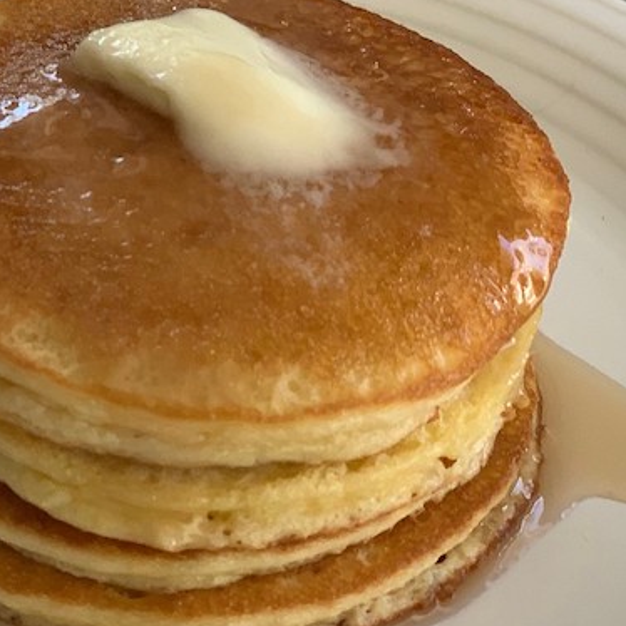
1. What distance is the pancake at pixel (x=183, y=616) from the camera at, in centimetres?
Around 32.7 centimetres
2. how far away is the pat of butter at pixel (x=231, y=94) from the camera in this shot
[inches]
Around 13.2 inches
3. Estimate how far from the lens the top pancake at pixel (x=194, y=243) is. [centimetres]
Around 32.3 centimetres
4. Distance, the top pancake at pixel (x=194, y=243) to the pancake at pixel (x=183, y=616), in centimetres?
Around 5.0 centimetres
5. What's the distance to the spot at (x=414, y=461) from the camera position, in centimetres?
Around 32.9 centimetres
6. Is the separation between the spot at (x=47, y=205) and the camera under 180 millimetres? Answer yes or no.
No
